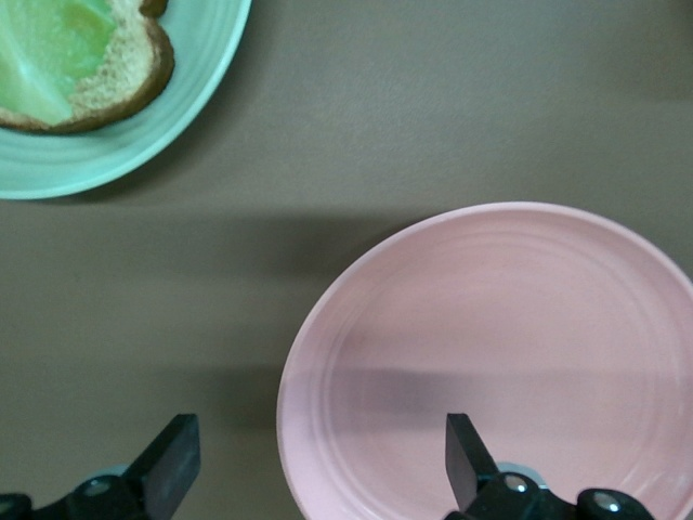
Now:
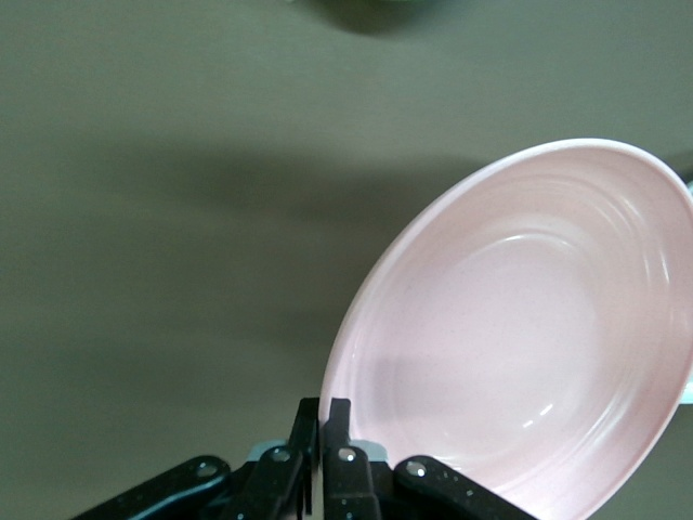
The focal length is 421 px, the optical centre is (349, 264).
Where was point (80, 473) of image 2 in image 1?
out of view
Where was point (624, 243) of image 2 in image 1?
out of view
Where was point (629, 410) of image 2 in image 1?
out of view
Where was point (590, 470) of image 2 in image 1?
out of view
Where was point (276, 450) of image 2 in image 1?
on the gripper
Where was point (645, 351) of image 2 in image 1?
out of view
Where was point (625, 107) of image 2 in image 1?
out of view
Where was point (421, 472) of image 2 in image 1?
on the gripper
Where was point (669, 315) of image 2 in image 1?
out of view
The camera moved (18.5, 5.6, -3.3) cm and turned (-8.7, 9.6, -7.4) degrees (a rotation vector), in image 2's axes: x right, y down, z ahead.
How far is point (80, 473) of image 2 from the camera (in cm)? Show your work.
In image 1: out of view, so can't triangulate
Depth by eye ~ 31.3 cm
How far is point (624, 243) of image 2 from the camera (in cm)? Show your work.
In image 1: out of view, so can't triangulate
Depth by eye ~ 16.7 cm
